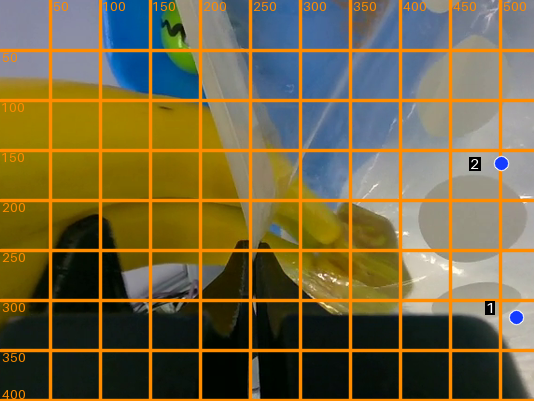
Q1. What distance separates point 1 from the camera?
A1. I'd say 28.0 cm.

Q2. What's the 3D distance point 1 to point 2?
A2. Roughly 12.2 cm.

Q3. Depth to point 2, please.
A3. Estimated at 25.1 cm.

